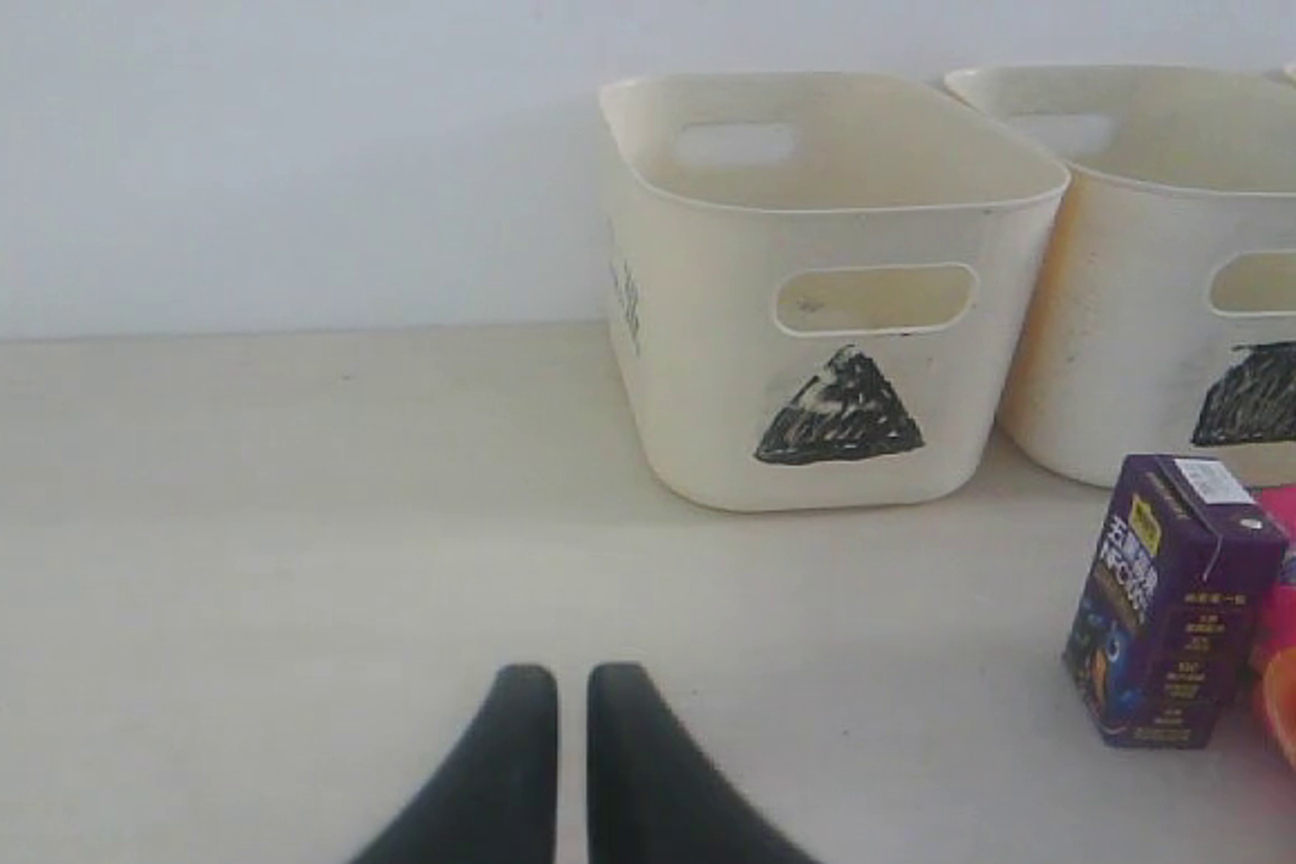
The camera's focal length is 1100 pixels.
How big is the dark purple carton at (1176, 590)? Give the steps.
Real span ≈ 9.9 cm
Edges: (1124, 746), (1219, 462)
Span in pixels = √((1219 − 1124)² + (746 − 462)²) = 299 px
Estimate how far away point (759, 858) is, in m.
0.077
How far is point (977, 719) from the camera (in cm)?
39.1
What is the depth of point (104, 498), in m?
0.523
